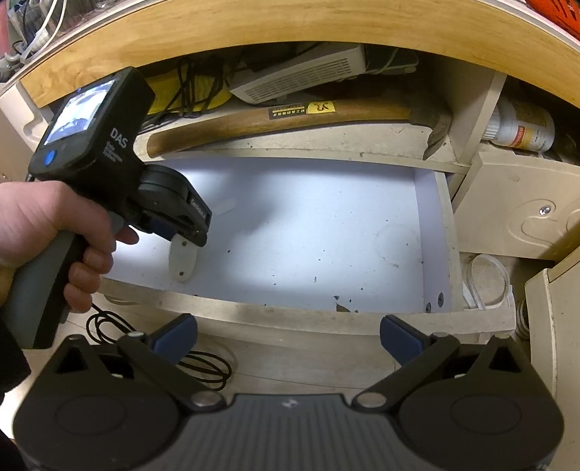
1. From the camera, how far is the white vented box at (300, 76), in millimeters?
238 mm
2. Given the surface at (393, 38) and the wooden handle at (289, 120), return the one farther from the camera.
the wooden handle at (289, 120)
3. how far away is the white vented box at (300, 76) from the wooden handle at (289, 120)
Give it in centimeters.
4.9 cm
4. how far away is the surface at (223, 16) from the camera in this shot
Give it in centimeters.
12.9 cm
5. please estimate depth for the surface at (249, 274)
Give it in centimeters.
27.5 cm
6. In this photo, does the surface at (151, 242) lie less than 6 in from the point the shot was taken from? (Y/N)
N
